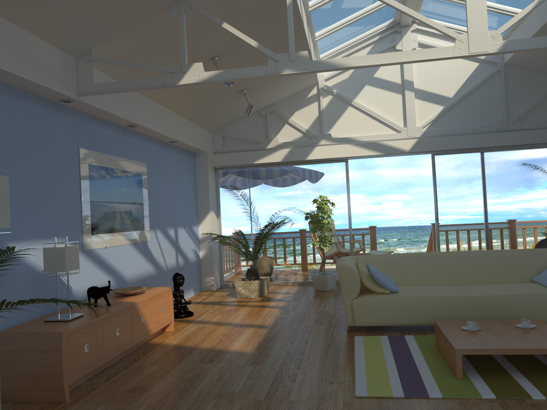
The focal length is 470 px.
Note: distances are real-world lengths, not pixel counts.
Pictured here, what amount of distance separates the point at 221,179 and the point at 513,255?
4.62 metres

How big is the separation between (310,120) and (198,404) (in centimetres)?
552

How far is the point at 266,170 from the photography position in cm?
781

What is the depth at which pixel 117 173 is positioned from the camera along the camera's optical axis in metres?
5.00

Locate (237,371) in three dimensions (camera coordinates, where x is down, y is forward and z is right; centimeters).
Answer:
(123, 351, -27)

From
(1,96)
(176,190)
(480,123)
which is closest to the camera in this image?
(1,96)

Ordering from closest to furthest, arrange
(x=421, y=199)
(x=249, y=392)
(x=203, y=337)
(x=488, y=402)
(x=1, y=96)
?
(x=488, y=402), (x=249, y=392), (x=1, y=96), (x=203, y=337), (x=421, y=199)

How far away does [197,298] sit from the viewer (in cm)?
681

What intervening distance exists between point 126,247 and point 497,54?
12.9ft

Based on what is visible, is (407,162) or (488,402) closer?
(488,402)

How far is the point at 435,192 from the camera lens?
287 inches

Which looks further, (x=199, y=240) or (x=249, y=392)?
(x=199, y=240)

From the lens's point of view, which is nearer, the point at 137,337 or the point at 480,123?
the point at 137,337

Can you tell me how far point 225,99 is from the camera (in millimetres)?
6533

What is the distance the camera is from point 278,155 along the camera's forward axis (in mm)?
7648

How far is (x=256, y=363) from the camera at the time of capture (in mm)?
3670

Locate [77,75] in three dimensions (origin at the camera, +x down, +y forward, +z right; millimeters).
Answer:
(-1089, 3983, -1646)

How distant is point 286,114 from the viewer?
774cm

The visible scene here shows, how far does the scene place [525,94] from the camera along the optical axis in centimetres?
714

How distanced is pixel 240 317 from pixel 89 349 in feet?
7.38

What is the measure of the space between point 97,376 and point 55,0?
107 inches

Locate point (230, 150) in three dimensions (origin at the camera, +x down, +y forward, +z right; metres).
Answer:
(-0.90, 7.83, -0.71)

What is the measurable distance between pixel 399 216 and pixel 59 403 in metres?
11.9
